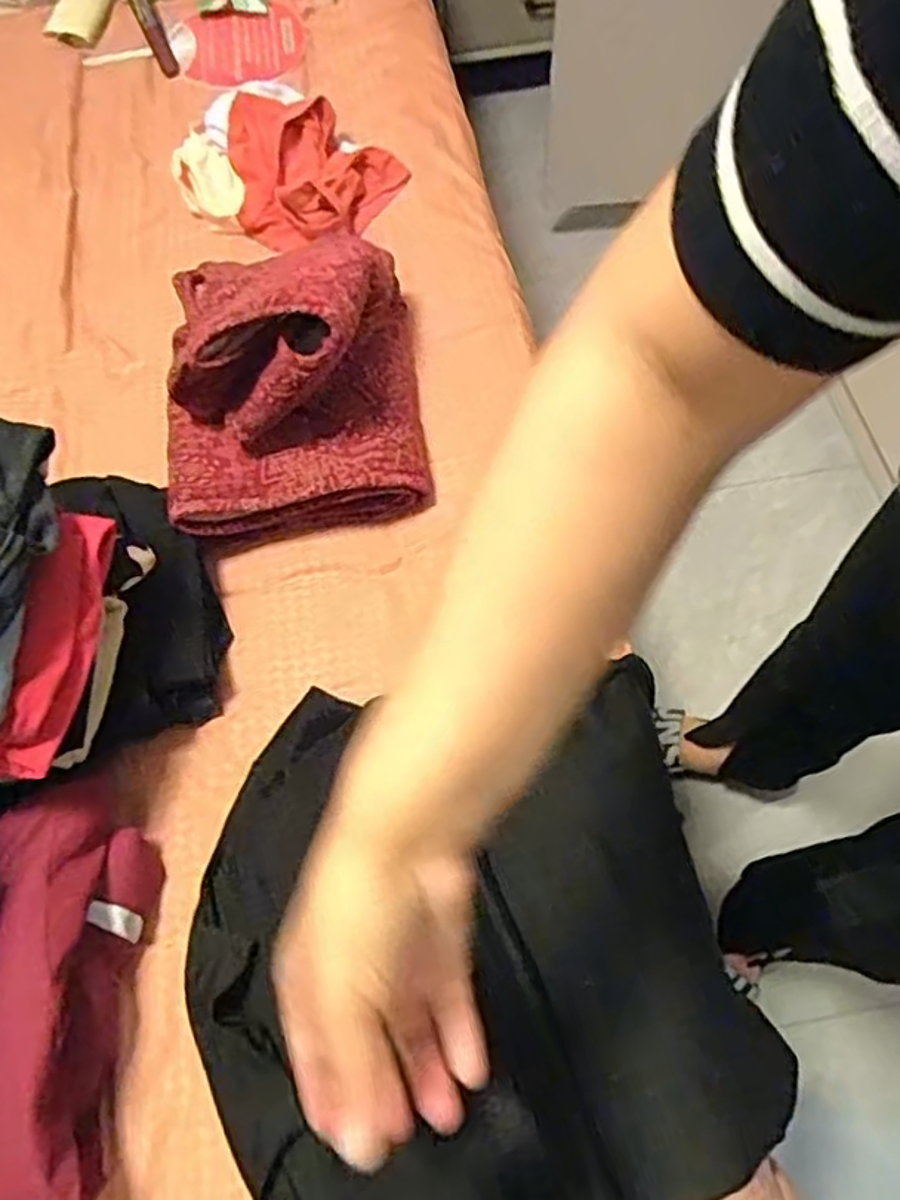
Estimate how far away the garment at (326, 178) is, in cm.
102.8
